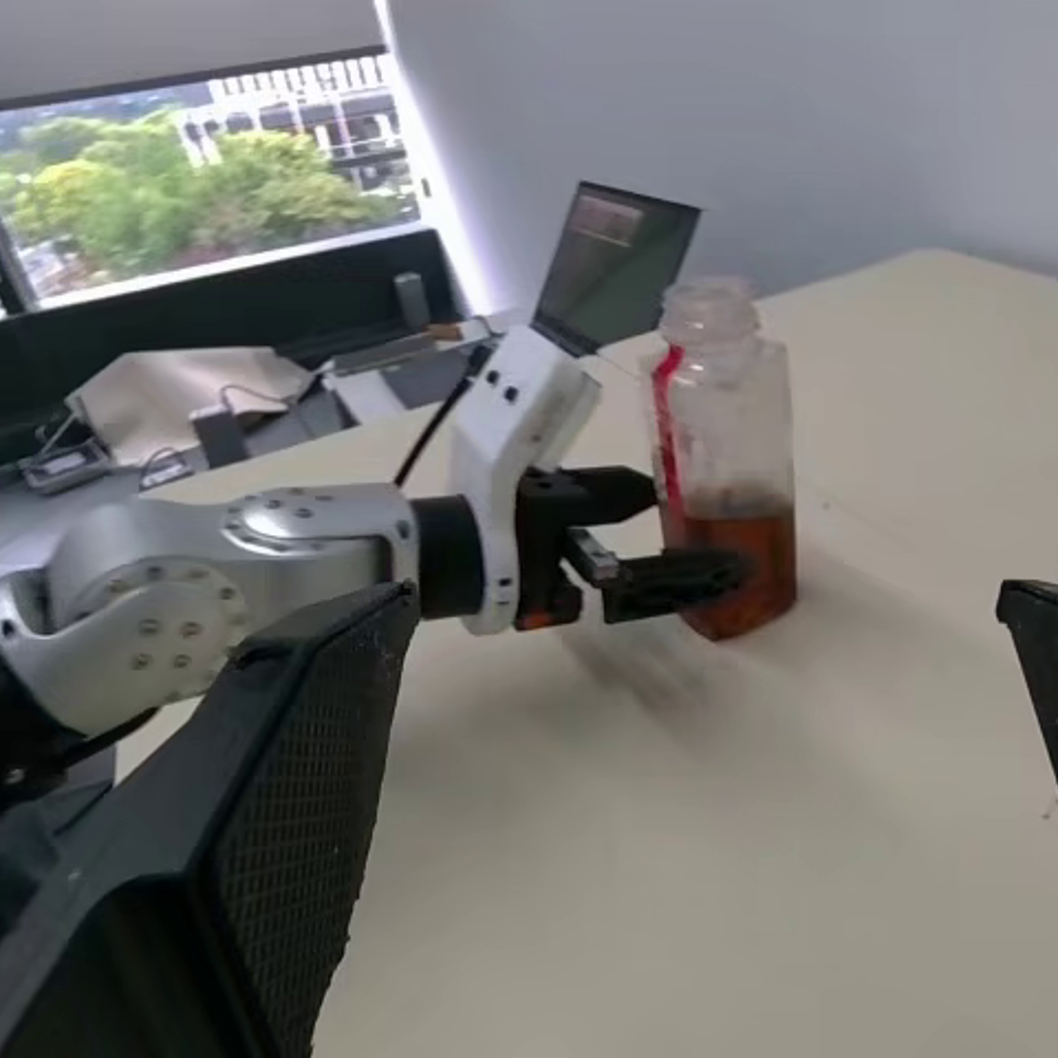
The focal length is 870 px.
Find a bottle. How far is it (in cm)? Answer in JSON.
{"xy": [717, 384], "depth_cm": 33.9}
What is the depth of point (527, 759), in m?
0.354
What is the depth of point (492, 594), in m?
0.341
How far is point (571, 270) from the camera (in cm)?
106.7
